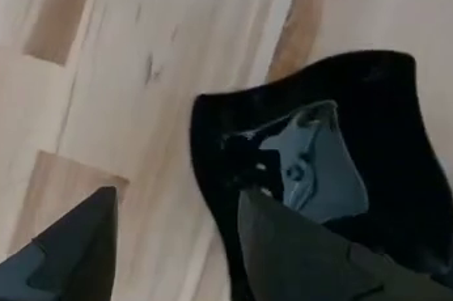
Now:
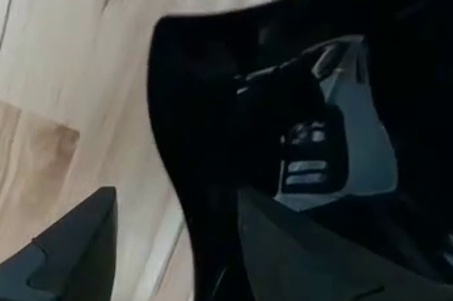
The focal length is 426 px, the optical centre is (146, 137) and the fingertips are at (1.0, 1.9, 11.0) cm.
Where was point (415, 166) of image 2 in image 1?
[378, 192]
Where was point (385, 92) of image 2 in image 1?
[352, 139]
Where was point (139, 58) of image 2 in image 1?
[173, 123]
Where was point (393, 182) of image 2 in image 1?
[365, 205]
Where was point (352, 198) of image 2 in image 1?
[337, 219]
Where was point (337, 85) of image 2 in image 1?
[316, 136]
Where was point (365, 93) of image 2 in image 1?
[339, 141]
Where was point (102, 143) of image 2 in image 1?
[146, 188]
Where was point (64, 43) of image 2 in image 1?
[115, 114]
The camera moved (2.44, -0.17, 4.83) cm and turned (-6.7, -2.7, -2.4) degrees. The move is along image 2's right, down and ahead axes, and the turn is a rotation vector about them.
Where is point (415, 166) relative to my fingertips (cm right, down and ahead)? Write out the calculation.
Same point in image 1: (378, 192)
Lens distortion: small
Corrected for the turn = (378, 192) rotated by (6.7, 2.7, 2.4) degrees = (401, 153)
Shift in x = 401 - 415 = -14 px
Pixels from centre = 401 - 146 = 255 px
Depth = (focal length * move right - pixels from centre * move ahead) / shift = (426 * 2.44 - 255 * 4.83) / (-14) = (1039.44 - 1231.65) / (-14) = -192.21 / (-14) = 13.7 cm
Right of the camera = (x - centre x) * depth / focal length = (415 - 146) * 13.7 / 426 = 8.7 cm
Down from the camera = (y - centre y) * depth / focal length = (166 - 137) * 13.7 / 426 = 0.9 cm
Offset = (right, down, depth) - fingertips = (8.7, 0.9, 13.7) - (1.0, 1.9, 11.0) = (7.7, -1.0, 2.7) cm
Between the fingers? no
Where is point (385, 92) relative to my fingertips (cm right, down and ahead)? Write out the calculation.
Same point in image 1: (352, 139)
Lens distortion: small
Corrected for the turn = (352, 139) rotated by (6.7, 2.7, 2.4) degrees = (379, 98)
Shift in x = 379 - 385 = -6 px, too small to triangulate
Depth by eye: about 13.2 cm
Right of the camera = (x - centre x) * depth / focal length = (385 - 146) * 13.2 / 426 = 7.4 cm
Down from the camera = (y - centre y) * depth / focal length = (92 - 137) * 13.2 / 426 = -1.4 cm
Offset = (right, down, depth) - fingertips = (7.4, -1.4, 13.2) - (1.0, 1.9, 11.0) = (6.4, -3.3, 2.2) cm
Between the fingers? no
